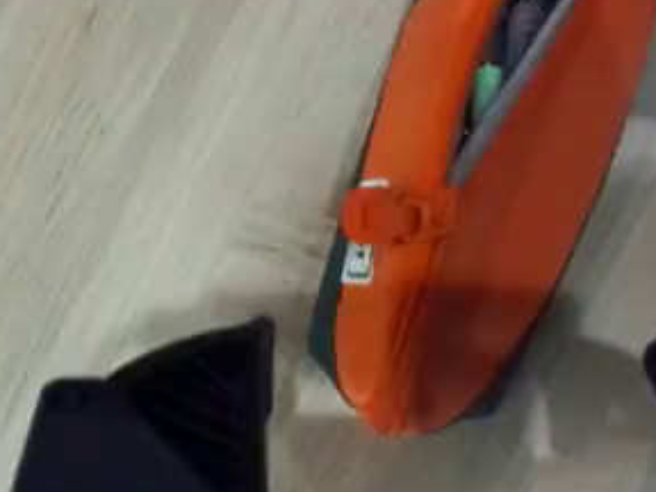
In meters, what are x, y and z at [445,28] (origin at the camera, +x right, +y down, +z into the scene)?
(0.034, -0.063, 0.248)

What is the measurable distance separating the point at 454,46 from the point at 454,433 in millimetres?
154

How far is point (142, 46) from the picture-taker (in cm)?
35.4

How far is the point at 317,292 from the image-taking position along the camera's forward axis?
1.096 feet

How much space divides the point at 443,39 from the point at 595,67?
5.5 centimetres

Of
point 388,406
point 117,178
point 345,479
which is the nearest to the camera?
point 388,406

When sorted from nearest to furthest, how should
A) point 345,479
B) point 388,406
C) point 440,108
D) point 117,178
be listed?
point 440,108 < point 388,406 < point 345,479 < point 117,178

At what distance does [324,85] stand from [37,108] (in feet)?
0.402

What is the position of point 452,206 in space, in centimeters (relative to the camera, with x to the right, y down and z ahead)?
(3.6, -1.1, 24.5)

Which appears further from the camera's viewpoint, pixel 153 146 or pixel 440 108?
pixel 153 146

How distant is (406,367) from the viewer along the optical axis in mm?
262

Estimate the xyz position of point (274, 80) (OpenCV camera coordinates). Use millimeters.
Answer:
(-23, -68, 349)

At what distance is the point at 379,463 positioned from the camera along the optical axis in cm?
32.3

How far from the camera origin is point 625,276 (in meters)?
0.332

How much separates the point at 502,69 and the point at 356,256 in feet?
0.234

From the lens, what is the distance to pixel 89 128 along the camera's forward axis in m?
0.349

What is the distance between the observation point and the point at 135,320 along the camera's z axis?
0.335 metres

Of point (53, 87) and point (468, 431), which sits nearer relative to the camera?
point (468, 431)

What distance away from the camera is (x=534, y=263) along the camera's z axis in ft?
0.928

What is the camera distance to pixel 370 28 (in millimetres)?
352

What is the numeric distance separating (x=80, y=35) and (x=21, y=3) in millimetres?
31

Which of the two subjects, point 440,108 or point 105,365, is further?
point 105,365

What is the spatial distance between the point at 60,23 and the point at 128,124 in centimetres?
5.5
